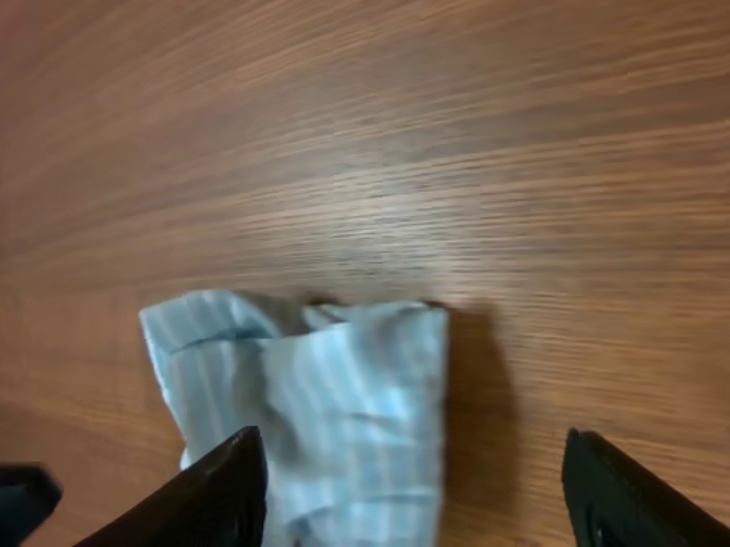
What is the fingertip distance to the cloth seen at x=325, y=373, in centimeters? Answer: About 8.5 centimeters.
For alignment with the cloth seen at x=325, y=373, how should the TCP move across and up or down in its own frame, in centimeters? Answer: Left by 3.6 centimeters; down by 3.3 centimeters.
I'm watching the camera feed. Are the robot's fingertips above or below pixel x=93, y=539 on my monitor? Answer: Above.
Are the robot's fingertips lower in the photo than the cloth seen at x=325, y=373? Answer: Yes.
